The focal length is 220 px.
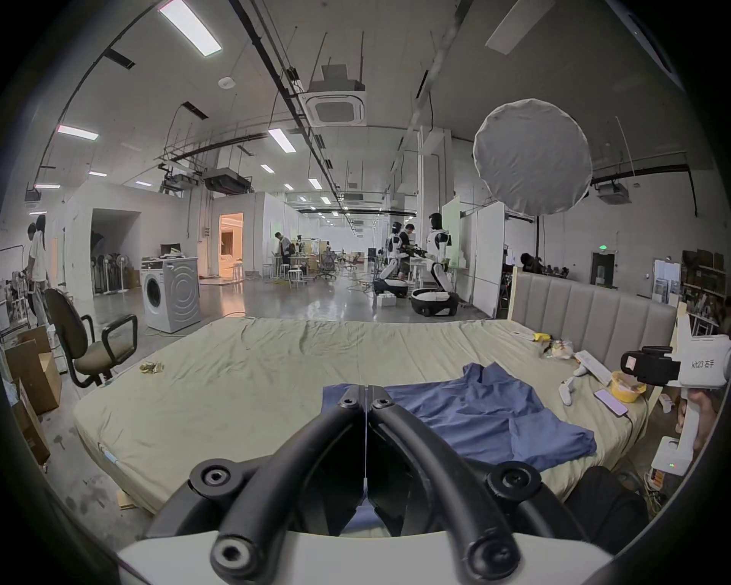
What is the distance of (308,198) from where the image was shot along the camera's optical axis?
7.250 meters

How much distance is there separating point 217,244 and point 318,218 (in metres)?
3.675

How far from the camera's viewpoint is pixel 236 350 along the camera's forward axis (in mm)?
775

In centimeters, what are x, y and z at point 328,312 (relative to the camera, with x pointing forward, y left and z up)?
(336.0, 59.1, -30.6)

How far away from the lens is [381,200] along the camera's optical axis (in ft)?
24.708

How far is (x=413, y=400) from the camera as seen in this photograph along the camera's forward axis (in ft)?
1.802

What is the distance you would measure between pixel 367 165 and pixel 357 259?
11.889 feet

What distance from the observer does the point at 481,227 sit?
3264 mm

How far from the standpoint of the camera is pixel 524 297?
3.833 ft

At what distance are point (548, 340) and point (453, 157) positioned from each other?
691.5 centimetres

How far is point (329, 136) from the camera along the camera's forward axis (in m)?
6.039

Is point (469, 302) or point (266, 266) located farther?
point (266, 266)

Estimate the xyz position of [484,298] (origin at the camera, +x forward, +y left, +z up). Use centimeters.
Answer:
(315.9, -191.1, -8.0)

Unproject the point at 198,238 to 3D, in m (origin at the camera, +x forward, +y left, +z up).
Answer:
(5.617, 5.535, 1.809)

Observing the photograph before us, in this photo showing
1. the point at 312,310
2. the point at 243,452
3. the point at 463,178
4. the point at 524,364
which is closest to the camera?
the point at 243,452

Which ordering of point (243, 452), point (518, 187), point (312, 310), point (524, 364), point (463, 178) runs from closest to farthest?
point (243, 452), point (524, 364), point (518, 187), point (312, 310), point (463, 178)

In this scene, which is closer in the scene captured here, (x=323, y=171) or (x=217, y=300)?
(x=217, y=300)

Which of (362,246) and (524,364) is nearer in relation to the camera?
(524,364)

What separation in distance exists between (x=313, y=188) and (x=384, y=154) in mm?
2852

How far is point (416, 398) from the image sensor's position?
0.559 meters

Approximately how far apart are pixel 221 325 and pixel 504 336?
1.581m

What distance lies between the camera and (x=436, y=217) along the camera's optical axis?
3076 mm

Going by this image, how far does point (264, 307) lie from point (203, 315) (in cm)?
107.3
